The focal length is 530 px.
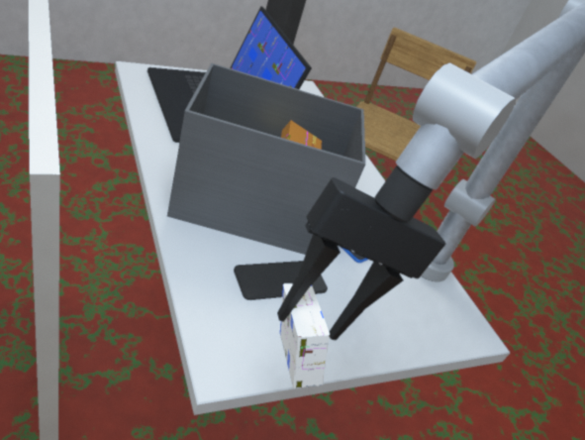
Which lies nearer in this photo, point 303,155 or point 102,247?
point 303,155

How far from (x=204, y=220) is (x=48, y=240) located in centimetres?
53.9

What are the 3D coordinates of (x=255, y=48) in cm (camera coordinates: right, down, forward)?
(-9.3, -43.3, 134.6)

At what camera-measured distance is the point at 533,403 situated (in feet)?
6.967

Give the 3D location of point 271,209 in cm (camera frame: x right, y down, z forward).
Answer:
(-3.7, -1.8, 93.6)

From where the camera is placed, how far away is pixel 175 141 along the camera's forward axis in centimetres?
115.0

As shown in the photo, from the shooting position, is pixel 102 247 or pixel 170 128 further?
pixel 102 247

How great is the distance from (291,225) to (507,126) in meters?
0.394

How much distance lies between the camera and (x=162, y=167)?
1.073 m

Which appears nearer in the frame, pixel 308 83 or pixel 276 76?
pixel 276 76

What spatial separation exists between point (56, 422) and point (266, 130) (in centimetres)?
65.2

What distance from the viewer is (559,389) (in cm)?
222.4

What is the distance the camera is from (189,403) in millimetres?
1707

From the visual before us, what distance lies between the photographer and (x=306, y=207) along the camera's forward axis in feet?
3.040

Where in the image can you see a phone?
[270, 279]

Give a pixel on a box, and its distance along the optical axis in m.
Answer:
[305,341], 0.520 m

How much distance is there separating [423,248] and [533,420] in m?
1.884

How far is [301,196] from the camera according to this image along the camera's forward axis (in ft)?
2.997

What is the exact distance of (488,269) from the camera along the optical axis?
107.80 inches
